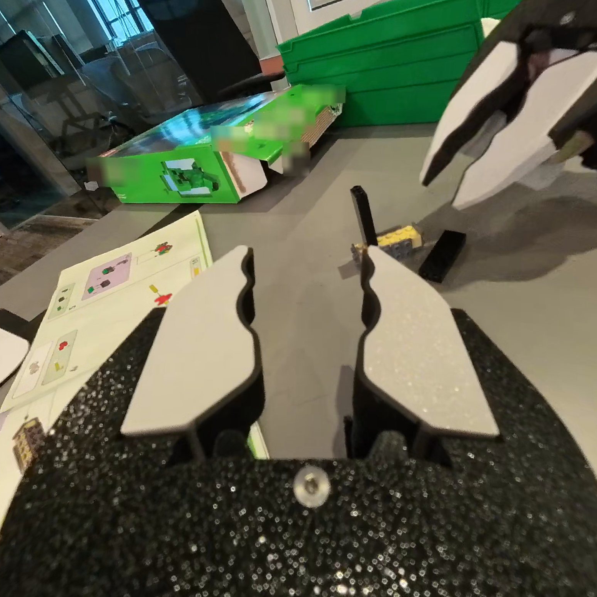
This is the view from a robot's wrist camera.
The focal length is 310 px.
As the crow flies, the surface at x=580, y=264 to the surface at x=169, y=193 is 17.8 in.
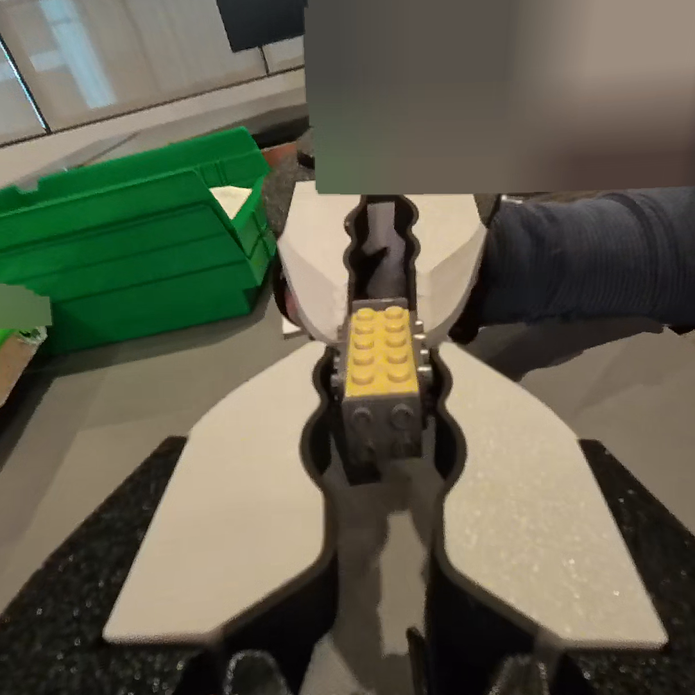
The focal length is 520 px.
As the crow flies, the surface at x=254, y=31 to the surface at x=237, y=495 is 108.7 in.
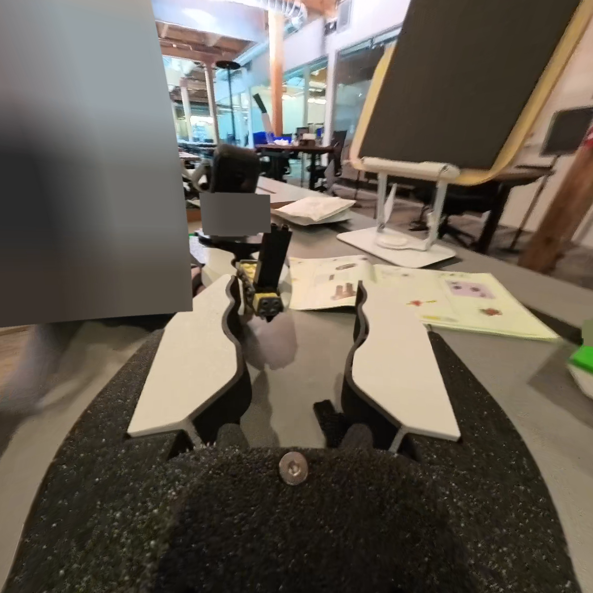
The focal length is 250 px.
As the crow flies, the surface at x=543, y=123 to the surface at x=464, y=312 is 154.6 in.
